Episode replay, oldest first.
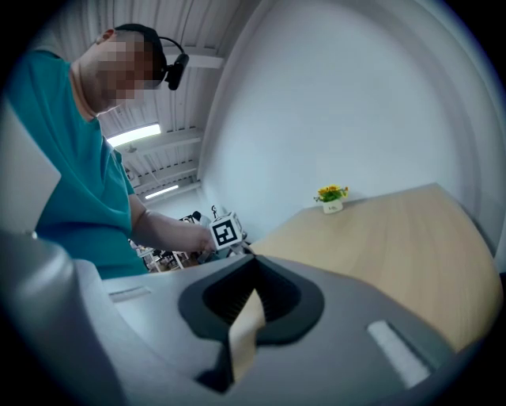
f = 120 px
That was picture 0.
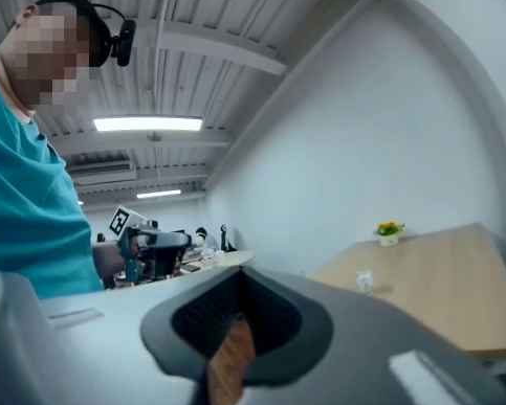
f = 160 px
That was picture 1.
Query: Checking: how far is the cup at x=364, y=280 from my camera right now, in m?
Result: 0.55
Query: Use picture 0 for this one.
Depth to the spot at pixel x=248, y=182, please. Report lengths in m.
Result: 1.75
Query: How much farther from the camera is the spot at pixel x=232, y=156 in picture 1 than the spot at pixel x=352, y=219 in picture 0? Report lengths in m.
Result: 2.70
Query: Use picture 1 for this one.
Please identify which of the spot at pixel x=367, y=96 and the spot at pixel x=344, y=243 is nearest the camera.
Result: spot at pixel x=367, y=96
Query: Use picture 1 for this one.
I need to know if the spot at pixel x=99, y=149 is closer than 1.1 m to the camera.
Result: No
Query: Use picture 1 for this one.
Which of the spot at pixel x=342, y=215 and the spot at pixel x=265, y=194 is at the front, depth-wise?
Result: spot at pixel x=342, y=215
